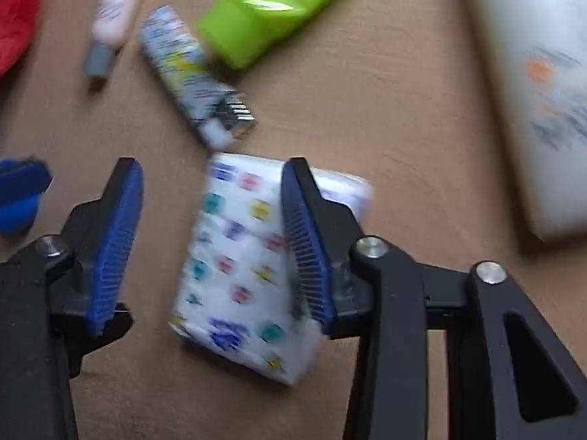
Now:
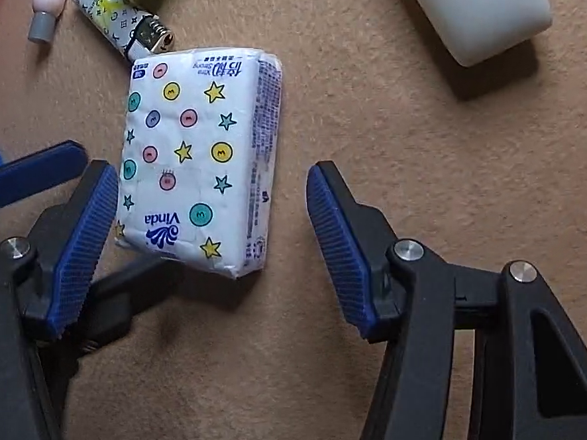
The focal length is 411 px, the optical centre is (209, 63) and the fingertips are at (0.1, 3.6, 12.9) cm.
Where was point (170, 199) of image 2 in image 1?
[241, 312]
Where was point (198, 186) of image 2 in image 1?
[272, 307]
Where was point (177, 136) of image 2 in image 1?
[259, 257]
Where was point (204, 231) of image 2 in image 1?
[272, 348]
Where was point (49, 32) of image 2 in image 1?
[106, 65]
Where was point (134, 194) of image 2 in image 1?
[202, 295]
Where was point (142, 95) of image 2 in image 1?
[224, 200]
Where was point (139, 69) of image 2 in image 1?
[223, 170]
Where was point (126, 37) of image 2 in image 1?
[203, 109]
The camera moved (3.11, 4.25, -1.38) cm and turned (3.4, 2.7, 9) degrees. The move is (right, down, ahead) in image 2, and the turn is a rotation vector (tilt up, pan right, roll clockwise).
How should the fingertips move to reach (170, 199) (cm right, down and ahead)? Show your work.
In image 1: (241, 312)
Lens distortion: too large to triangulate
Depth by eye ~ 12.4 cm
Right of the camera ~ -1.2 cm
Down from the camera ~ 4.3 cm
From the fingertips = (right, down, depth) - fingertips = (-1.2, 4.3, 12.4) - (0.1, 3.6, 12.9) = (-1.3, 0.7, -0.5) cm
Is that point where the fingertips would close? yes
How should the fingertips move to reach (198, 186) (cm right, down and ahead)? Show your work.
In image 1: (272, 307)
Lens distortion: too large to triangulate
Depth by eye ~ 12.1 cm
Right of the camera = (x - centre x) * depth / focal length = (198 - 209) * 12.1 / 411 = -0.3 cm
Down from the camera = (y - centre y) * depth / focal length = (186 - 63) * 12.1 / 411 = 3.6 cm
From the fingertips = (right, down, depth) - fingertips = (-0.3, 3.6, 12.1) - (0.1, 3.6, 12.9) = (-0.4, 0.0, -0.8) cm
Is that point where the fingertips would close? yes
